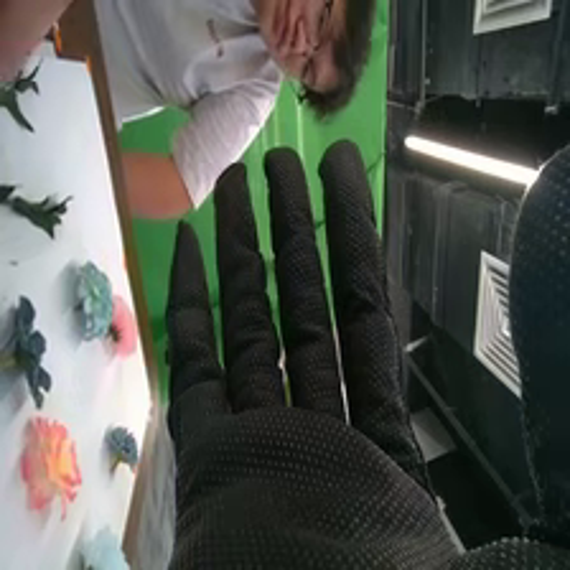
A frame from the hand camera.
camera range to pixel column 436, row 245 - 2.29 metres
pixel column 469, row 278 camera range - 2.05 metres
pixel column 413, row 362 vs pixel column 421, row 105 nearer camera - pixel column 421, row 105
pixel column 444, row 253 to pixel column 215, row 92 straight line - 2.13 metres
